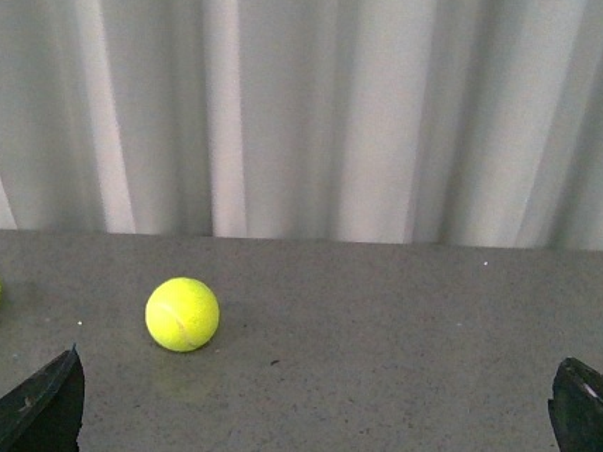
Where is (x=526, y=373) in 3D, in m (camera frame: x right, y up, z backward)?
(0.205, -0.136, -0.523)

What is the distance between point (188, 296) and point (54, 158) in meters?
0.33

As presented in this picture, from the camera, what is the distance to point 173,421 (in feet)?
1.47

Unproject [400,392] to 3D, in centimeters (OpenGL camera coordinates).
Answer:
(8.6, -14.6, -49.3)

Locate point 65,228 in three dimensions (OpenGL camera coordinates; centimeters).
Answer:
(-33.0, -0.4, -76.3)

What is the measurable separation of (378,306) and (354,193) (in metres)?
0.16

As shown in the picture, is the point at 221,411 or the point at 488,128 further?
the point at 488,128

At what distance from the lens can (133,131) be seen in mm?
654

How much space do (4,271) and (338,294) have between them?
390 mm

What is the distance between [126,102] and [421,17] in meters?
0.33

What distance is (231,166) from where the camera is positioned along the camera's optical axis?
2.233 feet

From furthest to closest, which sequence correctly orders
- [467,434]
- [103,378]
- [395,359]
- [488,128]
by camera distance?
[488,128], [395,359], [103,378], [467,434]

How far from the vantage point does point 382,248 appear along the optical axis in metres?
0.72

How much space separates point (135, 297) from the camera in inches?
23.64

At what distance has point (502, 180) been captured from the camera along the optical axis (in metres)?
0.70

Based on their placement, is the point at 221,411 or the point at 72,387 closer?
the point at 72,387

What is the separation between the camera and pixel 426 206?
74.1 centimetres

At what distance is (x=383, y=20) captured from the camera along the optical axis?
59.8 centimetres

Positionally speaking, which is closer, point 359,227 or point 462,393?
point 462,393

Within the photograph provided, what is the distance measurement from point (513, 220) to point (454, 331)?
0.22 m

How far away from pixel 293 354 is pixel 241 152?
0.839 ft

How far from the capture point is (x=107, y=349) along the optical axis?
1.713ft

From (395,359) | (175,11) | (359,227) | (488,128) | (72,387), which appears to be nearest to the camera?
(72,387)
